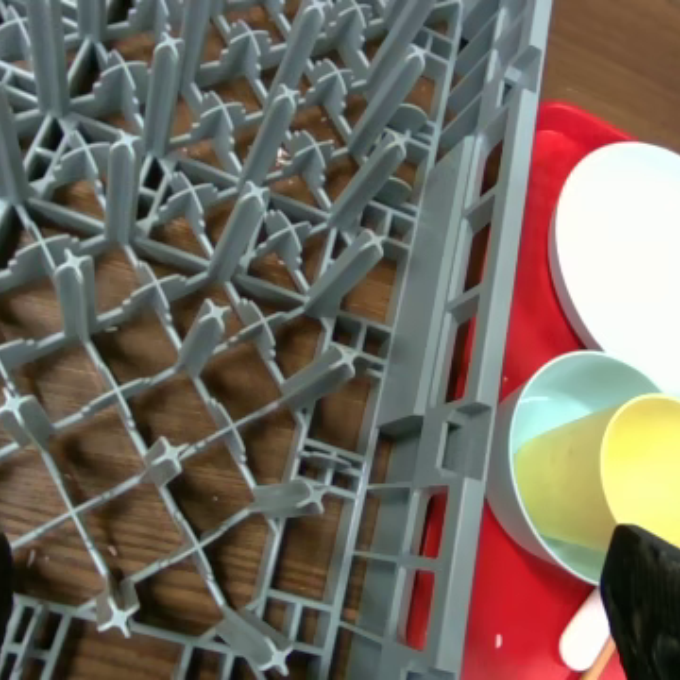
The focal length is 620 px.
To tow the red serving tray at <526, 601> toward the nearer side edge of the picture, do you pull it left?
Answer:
no
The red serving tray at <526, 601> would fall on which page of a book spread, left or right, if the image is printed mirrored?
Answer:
left
